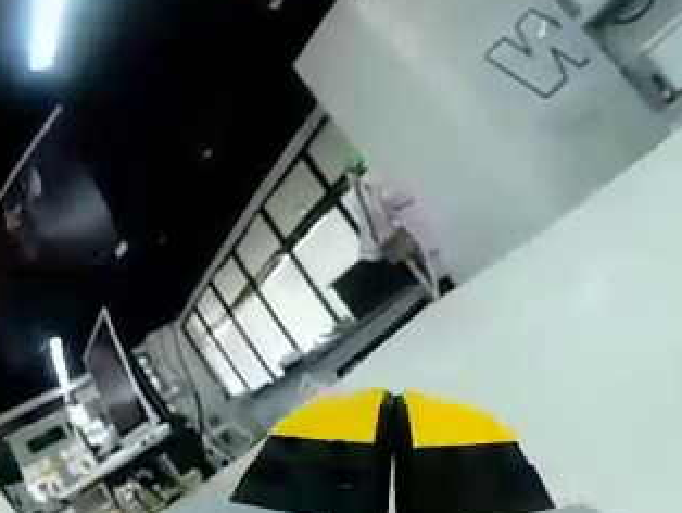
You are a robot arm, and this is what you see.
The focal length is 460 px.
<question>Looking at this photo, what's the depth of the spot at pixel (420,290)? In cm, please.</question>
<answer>301.4 centimetres, roughly.</answer>
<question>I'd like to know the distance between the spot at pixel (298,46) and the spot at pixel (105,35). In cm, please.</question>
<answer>The distance is about 149.7 centimetres.</answer>
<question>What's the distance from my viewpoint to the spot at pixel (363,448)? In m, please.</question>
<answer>0.087 metres.</answer>
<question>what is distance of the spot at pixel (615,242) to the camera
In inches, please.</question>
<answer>Maybe 18.4 inches.</answer>
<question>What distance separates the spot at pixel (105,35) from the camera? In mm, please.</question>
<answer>2230 millimetres from the camera.</answer>
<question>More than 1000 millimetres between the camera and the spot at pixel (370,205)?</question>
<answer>Yes.</answer>
